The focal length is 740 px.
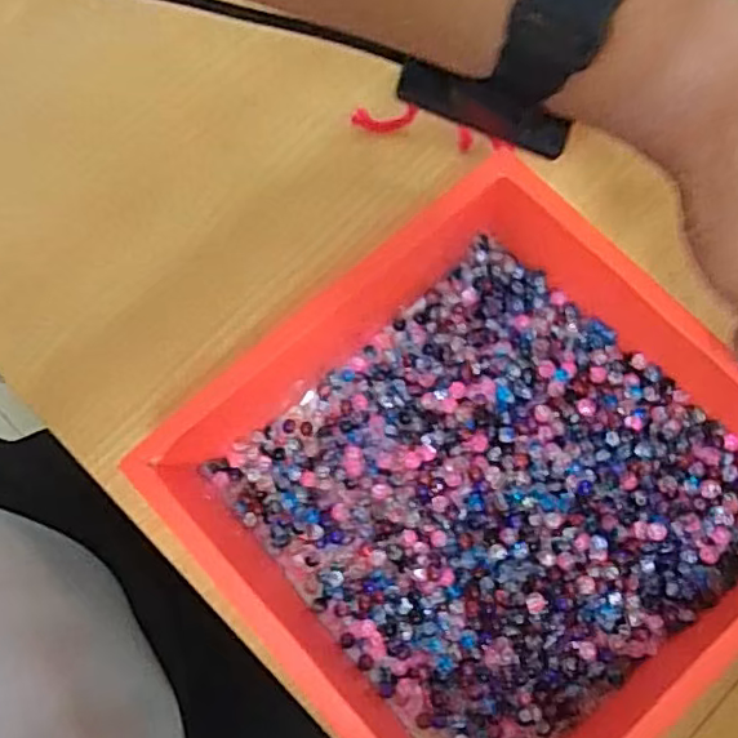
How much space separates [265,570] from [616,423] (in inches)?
7.22

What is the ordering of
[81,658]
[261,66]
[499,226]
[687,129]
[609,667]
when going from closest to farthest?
[687,129] → [609,667] → [81,658] → [499,226] → [261,66]

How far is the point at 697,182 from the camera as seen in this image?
242 mm

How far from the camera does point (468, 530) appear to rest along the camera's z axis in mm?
345

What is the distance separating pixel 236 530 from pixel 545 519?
149mm

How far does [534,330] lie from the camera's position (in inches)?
15.11

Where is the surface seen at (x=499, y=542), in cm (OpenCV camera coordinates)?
(6.2, 8.2, 33.9)

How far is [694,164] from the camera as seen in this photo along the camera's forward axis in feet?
0.788

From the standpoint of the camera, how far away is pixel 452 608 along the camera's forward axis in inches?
13.19

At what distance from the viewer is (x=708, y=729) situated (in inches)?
12.78

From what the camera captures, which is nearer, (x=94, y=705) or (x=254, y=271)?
(x=94, y=705)

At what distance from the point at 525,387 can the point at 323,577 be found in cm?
13.6

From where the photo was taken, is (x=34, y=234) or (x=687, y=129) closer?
(x=687, y=129)

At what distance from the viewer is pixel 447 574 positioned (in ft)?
1.116

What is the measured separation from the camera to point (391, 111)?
441 mm

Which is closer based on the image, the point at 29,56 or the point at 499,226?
the point at 499,226

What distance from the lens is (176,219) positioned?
17.10 inches

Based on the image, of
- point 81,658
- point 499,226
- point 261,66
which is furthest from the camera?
point 261,66

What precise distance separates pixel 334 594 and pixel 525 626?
9.2 centimetres

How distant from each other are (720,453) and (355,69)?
296 mm

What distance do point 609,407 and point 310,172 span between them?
215 mm

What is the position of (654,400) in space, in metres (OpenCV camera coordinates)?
(0.139, 0.016, 0.355)

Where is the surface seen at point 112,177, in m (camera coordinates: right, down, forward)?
(-0.144, -0.107, 0.442)
